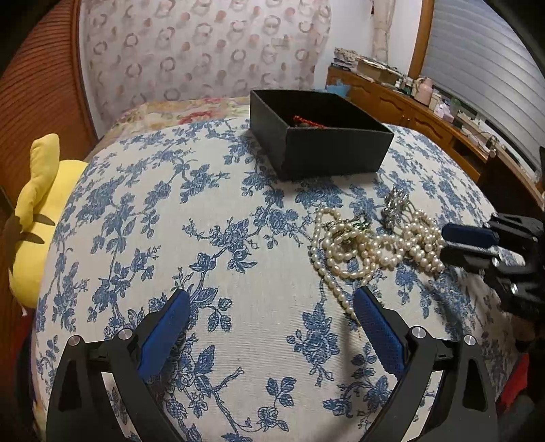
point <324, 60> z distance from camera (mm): 1607
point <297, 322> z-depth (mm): 117
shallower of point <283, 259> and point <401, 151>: point <283, 259>
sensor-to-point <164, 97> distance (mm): 1472
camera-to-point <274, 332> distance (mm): 113
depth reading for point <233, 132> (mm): 253
